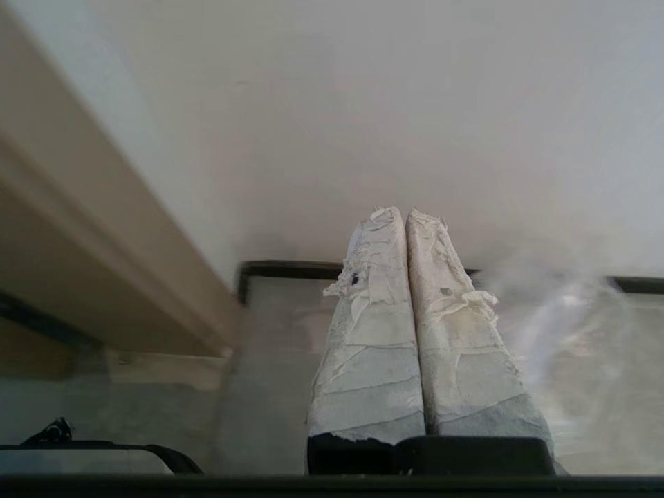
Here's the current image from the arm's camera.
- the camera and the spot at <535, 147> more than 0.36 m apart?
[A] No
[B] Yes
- [B]
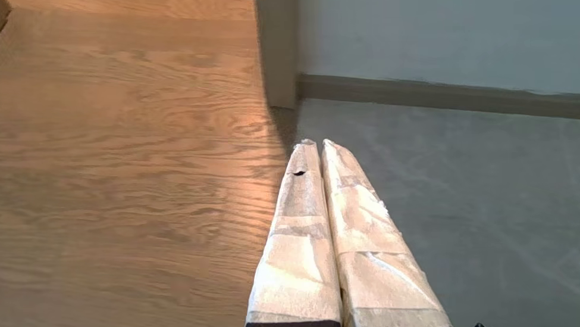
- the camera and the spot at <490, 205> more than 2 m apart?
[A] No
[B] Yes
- [A]
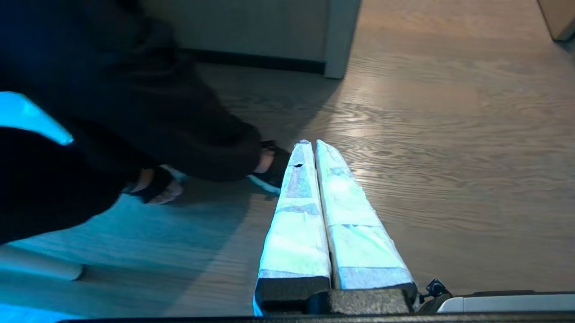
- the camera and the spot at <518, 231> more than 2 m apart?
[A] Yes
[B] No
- [B]
